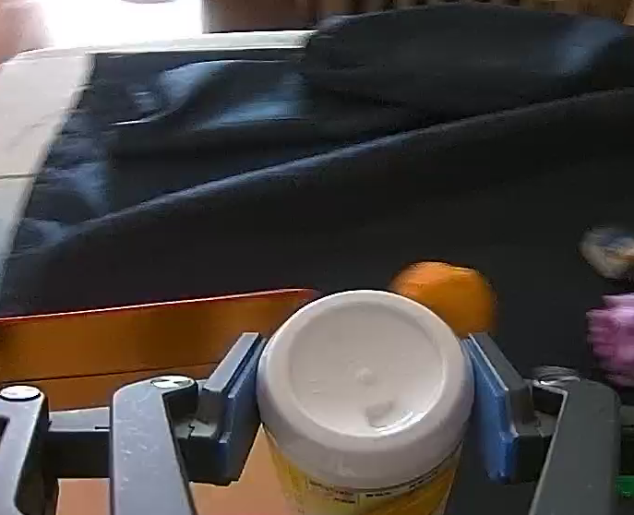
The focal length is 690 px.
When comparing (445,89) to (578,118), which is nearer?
(578,118)

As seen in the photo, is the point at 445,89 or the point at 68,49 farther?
the point at 68,49

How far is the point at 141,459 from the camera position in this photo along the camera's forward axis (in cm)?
8.4

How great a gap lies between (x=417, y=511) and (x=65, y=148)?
42.4cm

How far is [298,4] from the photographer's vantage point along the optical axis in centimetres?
202.7

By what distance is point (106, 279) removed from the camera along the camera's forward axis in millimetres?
389

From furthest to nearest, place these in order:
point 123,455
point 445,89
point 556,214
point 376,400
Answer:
point 445,89
point 556,214
point 376,400
point 123,455

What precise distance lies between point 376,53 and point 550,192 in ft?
0.582

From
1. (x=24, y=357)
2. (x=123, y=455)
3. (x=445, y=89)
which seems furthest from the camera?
(x=445, y=89)

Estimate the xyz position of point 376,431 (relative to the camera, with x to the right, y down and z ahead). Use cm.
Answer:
(1.0, 3.2, 12.3)

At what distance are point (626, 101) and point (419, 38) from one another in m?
0.175

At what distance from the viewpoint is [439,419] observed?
123 millimetres

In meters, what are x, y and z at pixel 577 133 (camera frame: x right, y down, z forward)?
(0.185, -0.087, 0.465)

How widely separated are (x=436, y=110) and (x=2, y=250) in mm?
327

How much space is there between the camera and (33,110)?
1.688 ft

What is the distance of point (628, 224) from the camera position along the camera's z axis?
1.497 feet

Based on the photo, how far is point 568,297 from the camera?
41.3 cm

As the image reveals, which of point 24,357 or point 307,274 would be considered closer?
point 24,357

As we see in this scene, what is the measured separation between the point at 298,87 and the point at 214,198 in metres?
0.176

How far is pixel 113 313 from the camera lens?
1.021 feet

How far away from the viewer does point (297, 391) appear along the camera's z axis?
12.8 centimetres

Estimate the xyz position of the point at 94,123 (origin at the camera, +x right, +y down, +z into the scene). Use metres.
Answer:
(-0.171, -0.099, 0.503)

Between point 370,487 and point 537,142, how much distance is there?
382mm
